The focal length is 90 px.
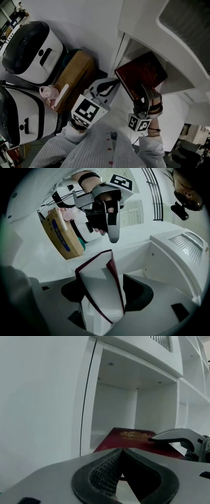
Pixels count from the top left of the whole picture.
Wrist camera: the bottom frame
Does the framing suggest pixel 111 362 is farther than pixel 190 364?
No

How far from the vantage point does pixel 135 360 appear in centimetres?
15.5

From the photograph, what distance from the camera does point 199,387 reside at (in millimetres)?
347

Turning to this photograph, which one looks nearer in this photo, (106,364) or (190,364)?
(106,364)

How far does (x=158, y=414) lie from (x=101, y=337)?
304 mm

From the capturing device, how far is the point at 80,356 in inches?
4.90

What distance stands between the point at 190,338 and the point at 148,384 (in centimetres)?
69.2

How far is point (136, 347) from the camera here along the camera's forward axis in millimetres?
134

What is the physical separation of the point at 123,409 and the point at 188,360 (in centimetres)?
64.2

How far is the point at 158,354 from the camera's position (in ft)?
0.496

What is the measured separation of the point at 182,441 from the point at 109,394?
12.74 inches

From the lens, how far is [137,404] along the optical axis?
41.6cm

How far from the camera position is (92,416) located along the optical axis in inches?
14.80

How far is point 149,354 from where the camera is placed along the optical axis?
14.5cm

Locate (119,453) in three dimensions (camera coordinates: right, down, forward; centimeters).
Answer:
(1.7, 4.0, 10.4)

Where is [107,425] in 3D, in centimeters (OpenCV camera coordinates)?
(1.1, 2.7, 40.1)

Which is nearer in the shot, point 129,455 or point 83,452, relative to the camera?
point 129,455

